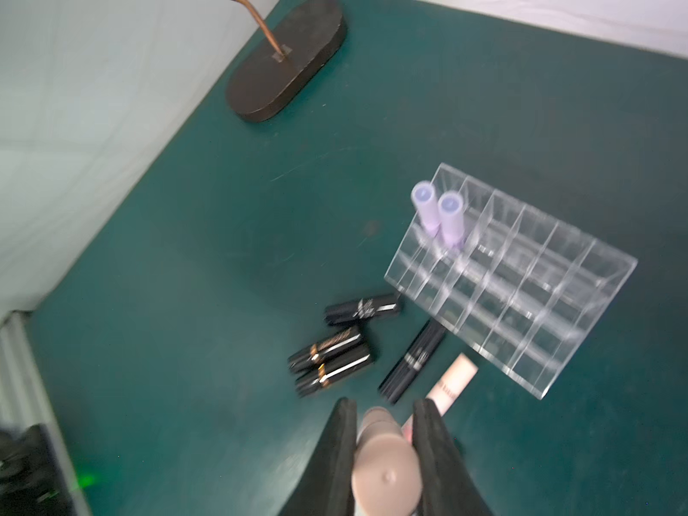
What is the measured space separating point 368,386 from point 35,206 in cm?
54.7

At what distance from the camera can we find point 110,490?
0.36 m

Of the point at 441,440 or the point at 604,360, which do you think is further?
the point at 604,360

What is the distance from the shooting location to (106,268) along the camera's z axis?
0.49 m

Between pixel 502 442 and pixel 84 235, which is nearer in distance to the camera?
pixel 502 442

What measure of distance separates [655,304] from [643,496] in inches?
4.98

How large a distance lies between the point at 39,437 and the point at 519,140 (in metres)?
0.66

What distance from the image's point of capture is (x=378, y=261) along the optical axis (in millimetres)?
308

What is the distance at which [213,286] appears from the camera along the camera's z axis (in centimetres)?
39.3

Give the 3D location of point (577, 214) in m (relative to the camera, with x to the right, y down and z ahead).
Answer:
(0.213, -0.037, 0.239)

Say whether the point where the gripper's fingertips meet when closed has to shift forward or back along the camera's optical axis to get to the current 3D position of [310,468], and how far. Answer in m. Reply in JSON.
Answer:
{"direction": "back", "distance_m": 0.023}

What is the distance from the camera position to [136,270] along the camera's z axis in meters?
0.46

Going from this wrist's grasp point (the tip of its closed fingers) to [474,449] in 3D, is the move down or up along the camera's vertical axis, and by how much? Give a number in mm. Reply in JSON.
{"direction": "down", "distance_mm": 95}

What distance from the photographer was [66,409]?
1.410 feet

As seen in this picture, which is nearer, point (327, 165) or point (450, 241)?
point (450, 241)

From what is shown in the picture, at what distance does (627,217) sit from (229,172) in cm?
47.7

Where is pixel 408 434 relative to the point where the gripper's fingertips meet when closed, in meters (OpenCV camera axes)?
(0.042, 0.087, 0.142)

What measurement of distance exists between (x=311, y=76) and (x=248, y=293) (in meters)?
0.30

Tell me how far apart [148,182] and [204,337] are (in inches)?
11.83

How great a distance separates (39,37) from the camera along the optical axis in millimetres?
396

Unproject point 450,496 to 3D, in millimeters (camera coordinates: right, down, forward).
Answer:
(22, 46, 59)

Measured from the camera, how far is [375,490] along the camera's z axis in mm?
70

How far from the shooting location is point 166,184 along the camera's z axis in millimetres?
502

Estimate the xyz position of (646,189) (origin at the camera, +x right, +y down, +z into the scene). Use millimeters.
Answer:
(265, -56, 221)

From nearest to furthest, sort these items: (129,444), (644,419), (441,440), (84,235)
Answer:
(441,440)
(644,419)
(129,444)
(84,235)

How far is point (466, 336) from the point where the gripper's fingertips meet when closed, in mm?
186

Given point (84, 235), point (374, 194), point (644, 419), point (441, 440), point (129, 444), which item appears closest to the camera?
point (441, 440)
